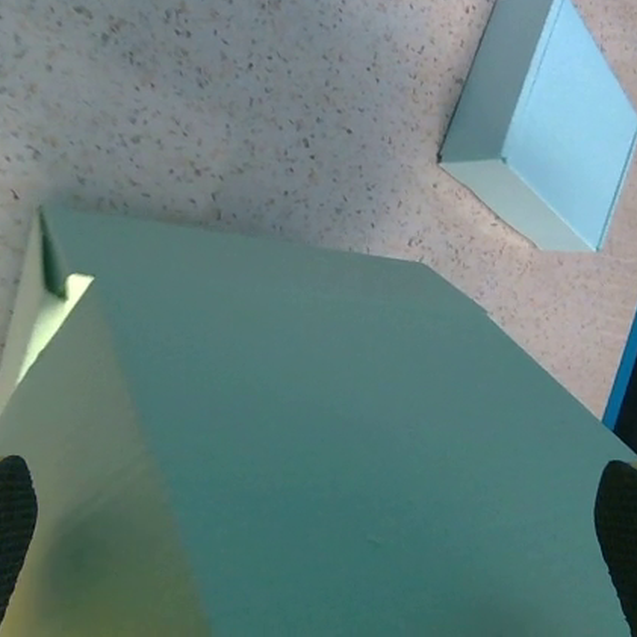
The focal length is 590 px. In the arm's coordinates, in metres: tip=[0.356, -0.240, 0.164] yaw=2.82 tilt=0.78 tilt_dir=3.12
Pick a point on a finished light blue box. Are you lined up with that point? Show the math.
Finished light blue box: at (545, 126)
Spot straight below the gripper: (19, 295)
Error right in the image ≈ 0.272 m
Error up in the image ≈ 0.053 m
Image right, in the arm's axes = (cos(yaw), sin(yaw)) = (cos(2.82), sin(2.82)) = (-0.949, 0.316)
Image up, in the arm's axes = (-sin(yaw), cos(yaw)) = (-0.316, -0.949)
Move = error right · image right + error up · image up = 0.272 · (-0.949, 0.316) + 0.053 · (-0.316, -0.949) = (-0.275, 0.036) m
Target = tip + move = (0.356, -0.240) + (-0.275, 0.036) = (0.081, -0.204) m
Length of the move = √((-0.275)² + 0.036²) = 0.277 m
Lined up (within 0.02 m)? 0.277 ≥ 0.02, so no
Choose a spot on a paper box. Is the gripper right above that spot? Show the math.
Paper box: at (424, 474)
Spot straight below the gripper: (19, 295)
Error right in the image ≈ 0.036 m
Error up in the image ≈ -0.016 m
Image right, in the arm's axes = (cos(yaw), sin(yaw)) = (cos(2.82), sin(2.82)) = (-0.949, 0.316)
Image up, in the arm's axes = (-sin(yaw), cos(yaw)) = (-0.316, -0.949)
Move = error right · image right + error up · image up = 0.036 · (-0.949, 0.316) + (-0.016) · (-0.316, -0.949) = (-0.029, 0.027) m
Target = tip + move = (0.356, -0.240) + (-0.029, 0.027) = (0.327, -0.213) m
Length of the move = √((-0.029)² + 0.027²) = 0.040 m
Lined up (within 0.02 m)? 0.040 ≥ 0.02, so no
